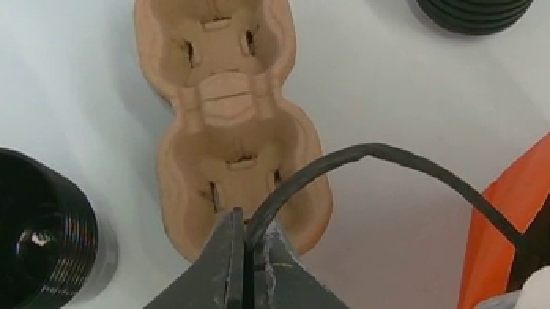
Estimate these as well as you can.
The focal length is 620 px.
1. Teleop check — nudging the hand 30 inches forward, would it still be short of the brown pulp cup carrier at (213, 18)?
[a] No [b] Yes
[a] No
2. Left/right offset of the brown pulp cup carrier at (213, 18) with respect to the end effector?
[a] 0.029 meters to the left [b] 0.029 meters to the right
[a] 0.029 meters to the left
